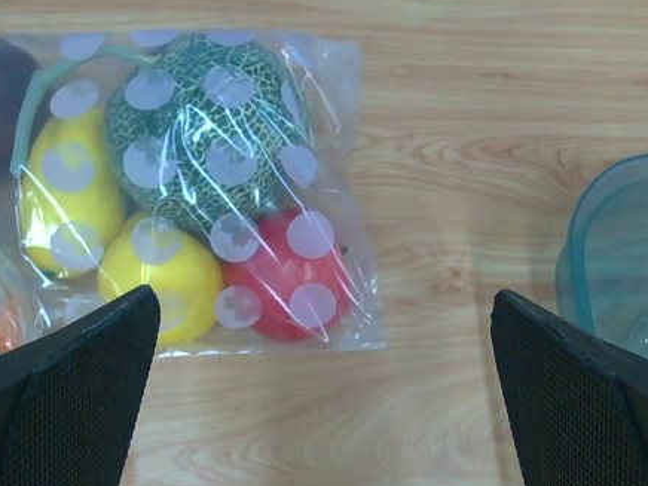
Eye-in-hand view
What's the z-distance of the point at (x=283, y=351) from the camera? 38.3cm
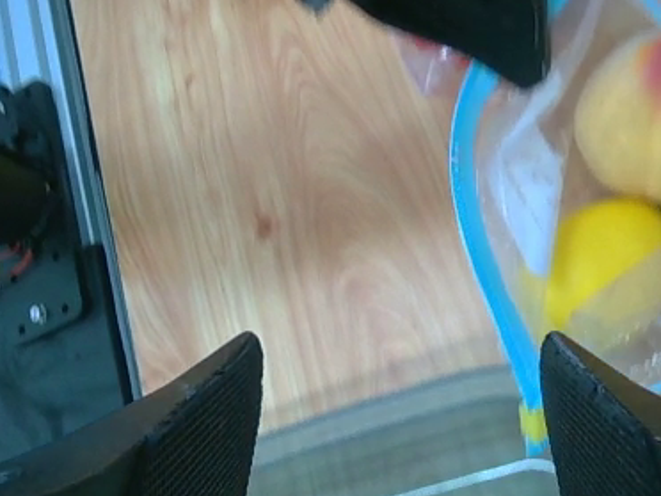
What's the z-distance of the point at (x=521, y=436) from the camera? 35.4cm
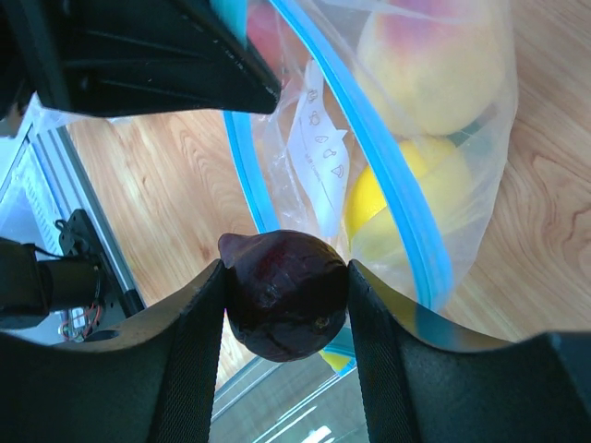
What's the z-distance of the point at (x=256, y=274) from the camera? 12.5cm
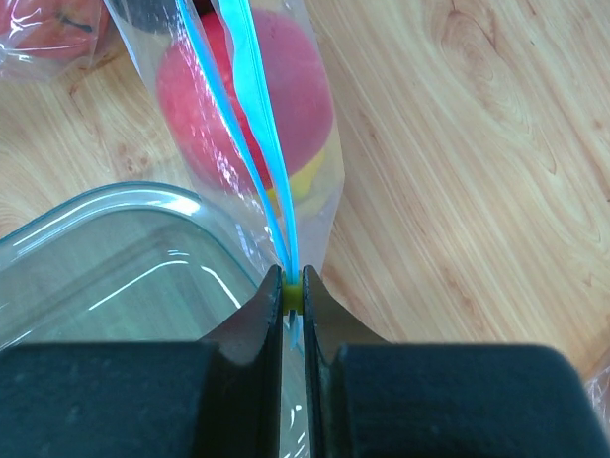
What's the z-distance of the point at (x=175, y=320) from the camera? 27.5cm
